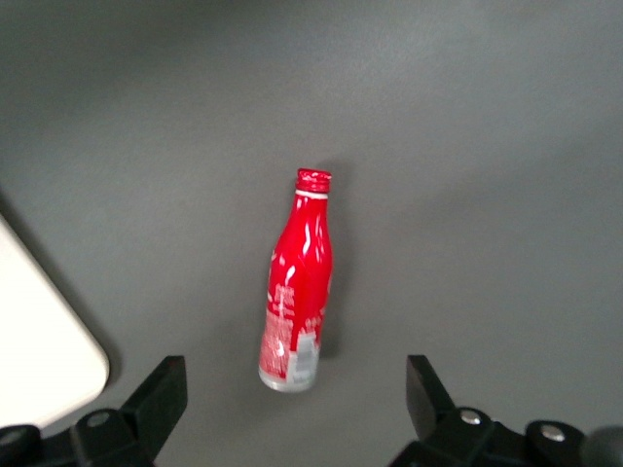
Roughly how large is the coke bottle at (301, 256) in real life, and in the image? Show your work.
True size: about 18.3 cm
Opposite edges: (285, 391), (313, 169)
Size in pixels = sqrt((313 - 285)^2 + (391 - 169)^2) = 224 px
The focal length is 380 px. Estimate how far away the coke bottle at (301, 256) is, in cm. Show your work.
Distance = focal length * true size / size in pixels = 380 * 18.3 / 224 = 31.0 cm
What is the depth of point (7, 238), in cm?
33.0
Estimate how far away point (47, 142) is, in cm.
32.2
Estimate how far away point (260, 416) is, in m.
0.368
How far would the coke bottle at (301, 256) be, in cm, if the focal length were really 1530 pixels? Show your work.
Distance = focal length * true size / size in pixels = 1530 * 18.3 / 224 = 125.0 cm
